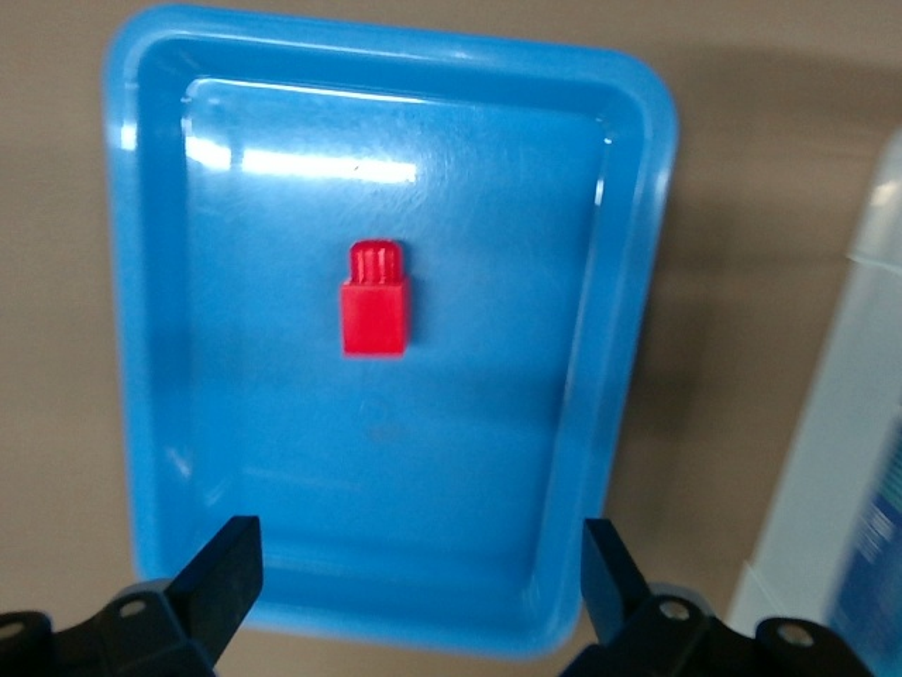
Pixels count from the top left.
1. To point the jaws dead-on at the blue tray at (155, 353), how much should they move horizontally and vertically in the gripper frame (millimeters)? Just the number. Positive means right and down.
[-149, -47]
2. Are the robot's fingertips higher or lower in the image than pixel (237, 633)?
higher
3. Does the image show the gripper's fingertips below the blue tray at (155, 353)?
yes
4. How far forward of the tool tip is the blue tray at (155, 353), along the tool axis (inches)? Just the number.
5.0
